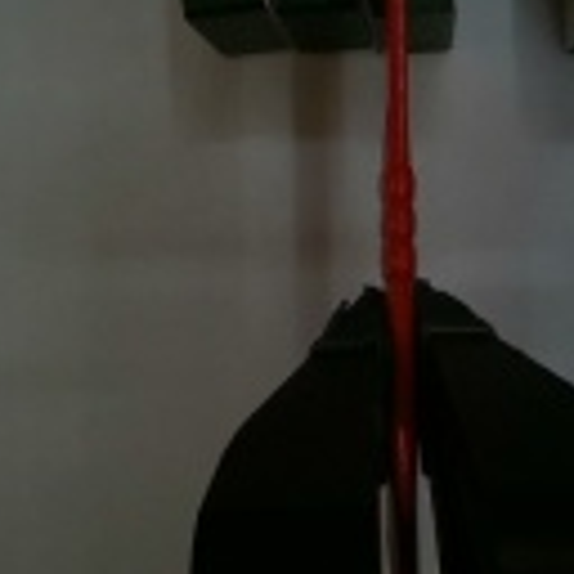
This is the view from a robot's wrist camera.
What is the Euclidean distance between pixel (302, 311) and pixel (253, 82) in millimeters? Answer in JSON. Answer: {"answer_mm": 51}
pixel (275, 168) further from lens than pixel (464, 387)
Answer in JSON. Answer: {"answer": true}
Length of the straight line joining pixel (275, 168) and pixel (114, 6) in millimeters? Answer in JSON. Answer: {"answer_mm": 60}
